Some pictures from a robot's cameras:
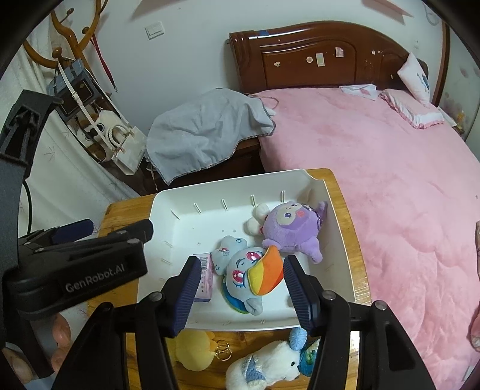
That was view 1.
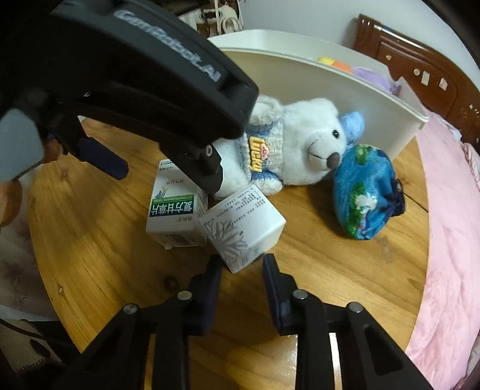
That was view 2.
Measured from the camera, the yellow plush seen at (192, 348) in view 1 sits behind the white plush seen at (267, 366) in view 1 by 4 cm.
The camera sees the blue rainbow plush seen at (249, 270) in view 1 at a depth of 24 cm.
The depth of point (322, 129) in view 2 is 11 cm.
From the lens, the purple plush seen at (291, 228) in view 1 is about 26 cm away.
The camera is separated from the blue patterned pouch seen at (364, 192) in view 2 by 11 cm.
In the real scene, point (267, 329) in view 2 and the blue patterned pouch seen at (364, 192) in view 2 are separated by 12 cm, point to point.
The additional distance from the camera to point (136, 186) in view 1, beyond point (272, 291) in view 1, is 58 cm.
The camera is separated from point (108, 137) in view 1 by 54 cm.
